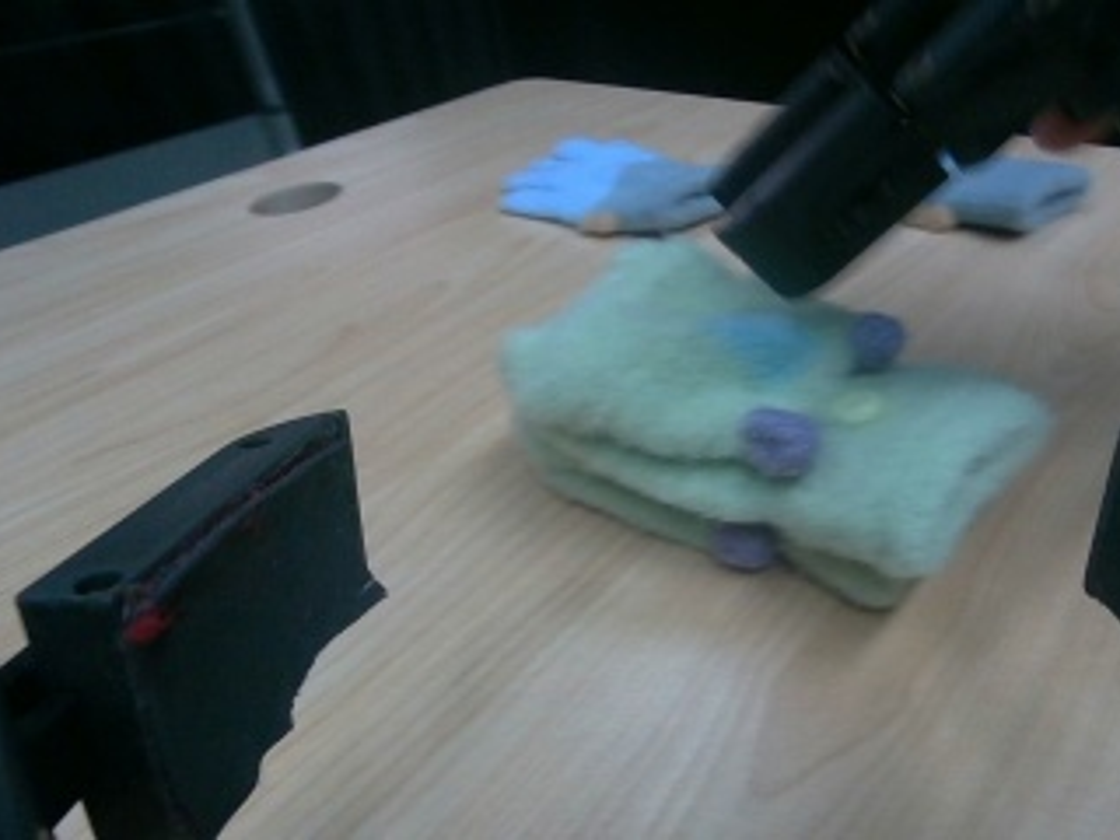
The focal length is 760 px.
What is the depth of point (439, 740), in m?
0.15
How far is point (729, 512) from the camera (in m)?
0.16
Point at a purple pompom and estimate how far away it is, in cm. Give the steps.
Location: (782, 432)
Edges: (747, 444), (817, 444)
Apparent span = 817 − 747 = 70 px
True span ≈ 1.4 cm
Depth = focal length × true span / apparent span = 760 × 1.4 / 70 = 15.2 cm
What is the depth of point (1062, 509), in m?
0.18
